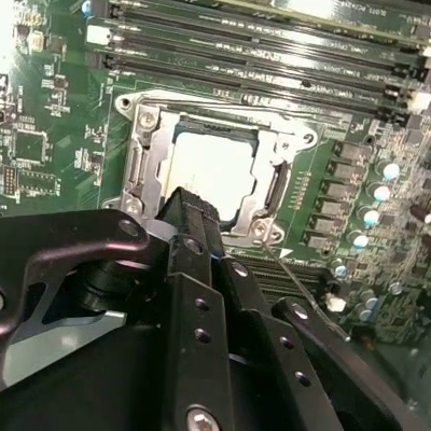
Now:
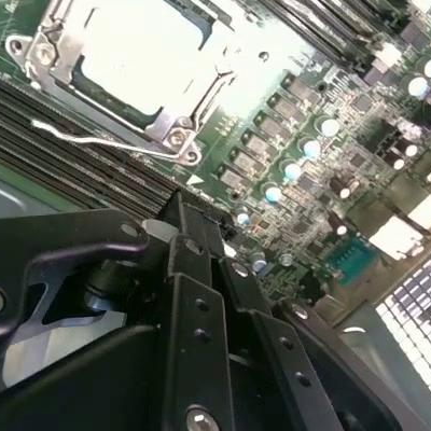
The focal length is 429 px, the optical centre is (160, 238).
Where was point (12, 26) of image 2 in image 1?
[102, 195]
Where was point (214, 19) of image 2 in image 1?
[257, 130]
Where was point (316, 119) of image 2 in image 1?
[375, 166]
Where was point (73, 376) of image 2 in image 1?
on the gripper
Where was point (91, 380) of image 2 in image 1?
on the gripper
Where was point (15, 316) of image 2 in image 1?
on the gripper
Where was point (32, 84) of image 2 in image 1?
hidden
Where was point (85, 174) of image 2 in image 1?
hidden
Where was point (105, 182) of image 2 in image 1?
hidden
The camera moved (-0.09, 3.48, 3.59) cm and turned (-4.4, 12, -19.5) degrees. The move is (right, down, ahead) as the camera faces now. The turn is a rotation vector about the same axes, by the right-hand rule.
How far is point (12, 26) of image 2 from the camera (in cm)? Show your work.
Same point in image 1: (102, 195)
Lens distortion: small
Without the rotation = (102, 195) rotated by (4.4, -12, 19.5) degrees = (32, 125)
Shift in y = 125 - 26 = 99 px
Pixels from centre = 125 - 238 = -113 px
Depth = (focal length * move down - pixels from centre * move ahead) / shift = (429 * 3.48 - (-113) * 3.59) / 99 = (1492.92 - (-405.67)) / 99 = 1898.59 / 99 = 19.2 cm
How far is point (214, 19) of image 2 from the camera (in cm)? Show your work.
Same point in image 1: (257, 130)
Lens distortion: small
Without the rotation = (257, 130) rotated by (4.4, -12, 19.5) degrees = (203, 122)
Shift in y = 122 - 19 = 103 px
Pixels from centre = 122 - 238 = -116 px
Depth = (focal length * move down - pixels from centre * move ahead) / shift = (429 * 3.48 - (-116) * 3.59) / 103 = (1492.92 - (-416.44)) / 103 = 1909.36 / 103 = 18.5 cm
